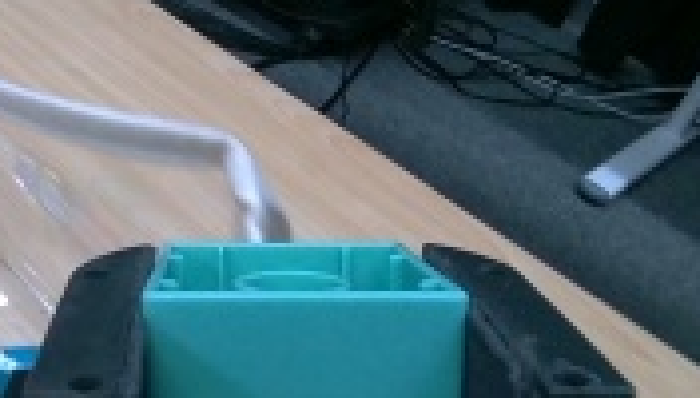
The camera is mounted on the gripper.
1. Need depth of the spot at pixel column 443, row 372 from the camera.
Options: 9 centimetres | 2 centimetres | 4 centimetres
9 centimetres
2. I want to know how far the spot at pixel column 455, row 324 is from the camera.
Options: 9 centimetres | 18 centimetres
9 centimetres
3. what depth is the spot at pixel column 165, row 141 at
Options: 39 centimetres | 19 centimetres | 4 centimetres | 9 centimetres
19 centimetres
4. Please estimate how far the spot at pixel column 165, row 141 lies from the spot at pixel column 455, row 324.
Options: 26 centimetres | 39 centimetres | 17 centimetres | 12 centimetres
12 centimetres
